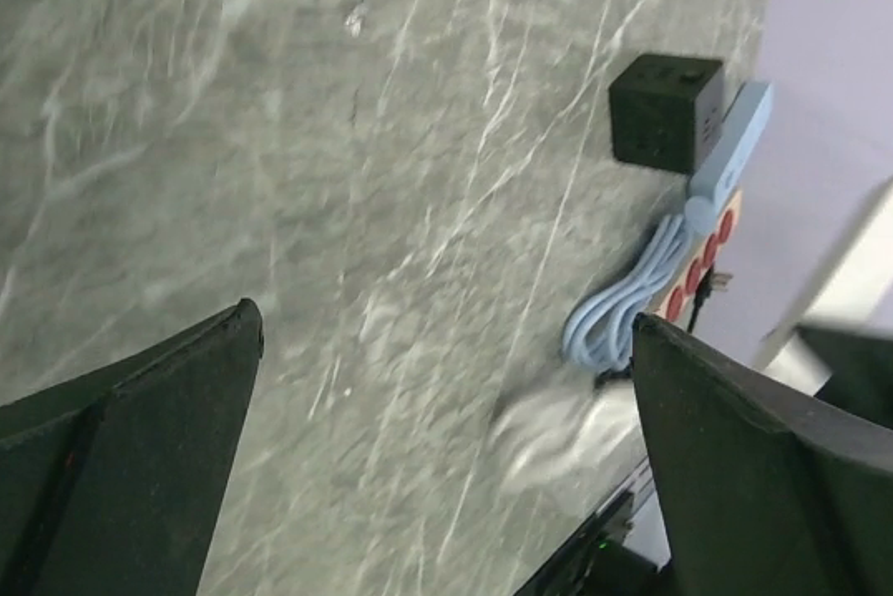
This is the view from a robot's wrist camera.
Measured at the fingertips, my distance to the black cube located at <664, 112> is thirty-two centimetres.
